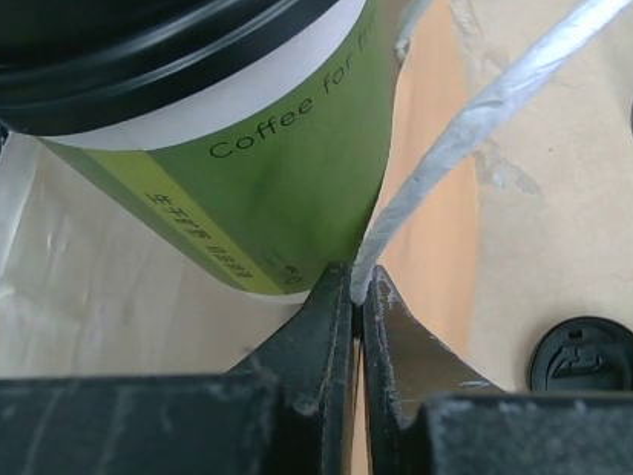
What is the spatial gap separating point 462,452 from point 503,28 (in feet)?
1.697

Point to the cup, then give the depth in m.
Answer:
(278,141), 0.100 m

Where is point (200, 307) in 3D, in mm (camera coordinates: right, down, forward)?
(-57, 34, 305)

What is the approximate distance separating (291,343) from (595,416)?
0.212 feet

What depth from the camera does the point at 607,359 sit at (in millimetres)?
432

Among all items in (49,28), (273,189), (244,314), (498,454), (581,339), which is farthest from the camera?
(581,339)

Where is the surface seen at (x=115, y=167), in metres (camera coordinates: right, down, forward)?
(-0.032, -0.011, 0.099)

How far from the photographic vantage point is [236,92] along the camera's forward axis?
0.087 m

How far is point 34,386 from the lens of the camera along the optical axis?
36mm

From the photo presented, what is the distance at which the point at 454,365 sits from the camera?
0.083 metres

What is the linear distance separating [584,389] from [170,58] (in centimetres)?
6.3

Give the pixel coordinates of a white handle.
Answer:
(537, 57)

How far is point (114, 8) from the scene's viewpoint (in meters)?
0.073

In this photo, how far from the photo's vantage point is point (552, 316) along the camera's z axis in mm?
450

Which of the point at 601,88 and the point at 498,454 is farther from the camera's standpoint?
the point at 601,88

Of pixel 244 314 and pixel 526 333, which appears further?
pixel 526 333

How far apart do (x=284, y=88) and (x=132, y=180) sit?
0.102 feet

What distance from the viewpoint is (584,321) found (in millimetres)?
428

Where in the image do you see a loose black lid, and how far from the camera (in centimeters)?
(590, 356), 43.2 centimeters

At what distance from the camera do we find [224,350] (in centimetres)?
30.2
